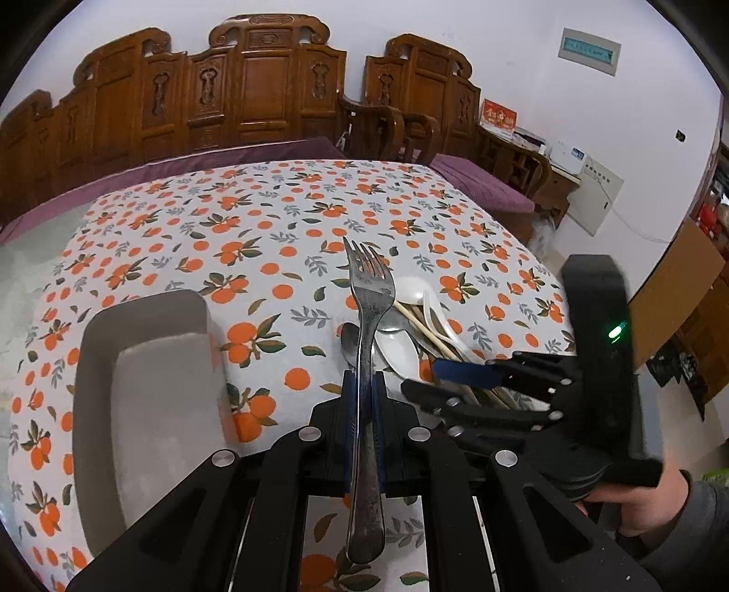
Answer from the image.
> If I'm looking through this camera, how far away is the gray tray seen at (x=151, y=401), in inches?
around 6.8 inches
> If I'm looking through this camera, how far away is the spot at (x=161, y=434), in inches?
around 6.2 inches
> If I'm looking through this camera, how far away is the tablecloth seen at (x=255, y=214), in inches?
around 14.9 inches
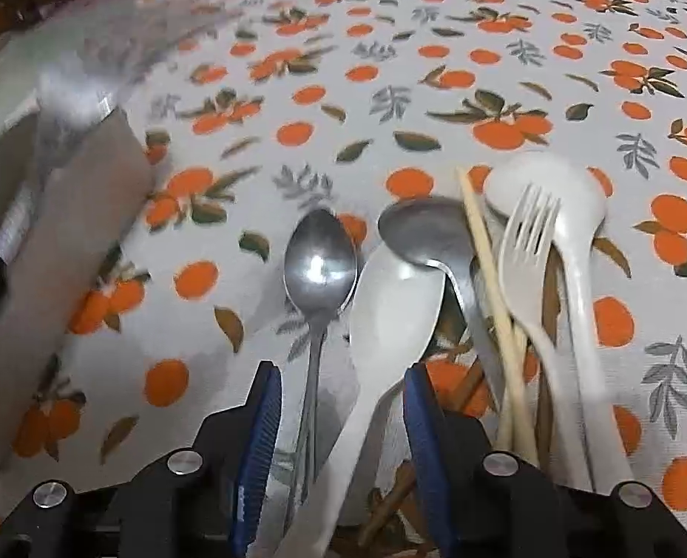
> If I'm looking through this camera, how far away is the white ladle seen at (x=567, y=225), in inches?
around 6.1 inches
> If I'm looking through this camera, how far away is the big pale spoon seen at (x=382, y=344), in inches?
around 6.2 inches
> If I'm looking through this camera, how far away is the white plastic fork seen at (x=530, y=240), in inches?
around 6.0 inches
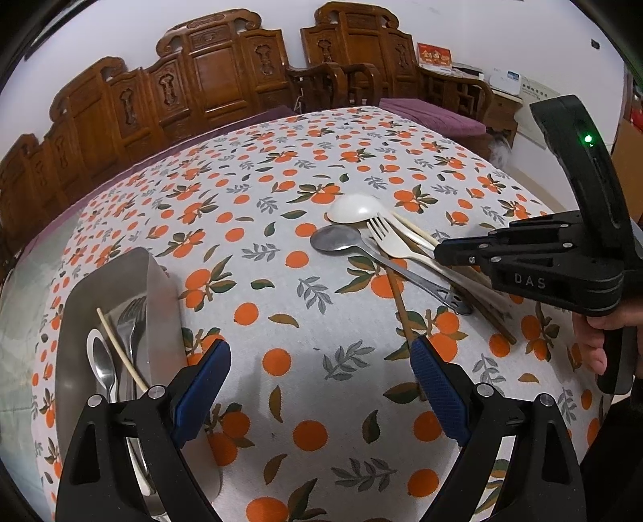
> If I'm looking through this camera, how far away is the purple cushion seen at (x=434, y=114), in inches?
around 32.6 inches
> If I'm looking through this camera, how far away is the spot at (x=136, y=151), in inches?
around 33.2 inches
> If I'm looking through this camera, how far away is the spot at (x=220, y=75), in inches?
around 32.0 inches
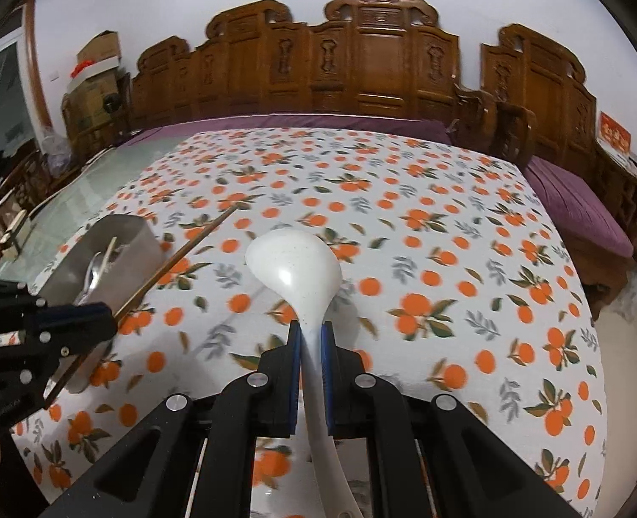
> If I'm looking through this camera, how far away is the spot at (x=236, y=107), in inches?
around 47.0 inches
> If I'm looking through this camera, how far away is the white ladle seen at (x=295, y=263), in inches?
around 5.2 inches
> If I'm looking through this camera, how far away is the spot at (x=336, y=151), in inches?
around 18.0 inches
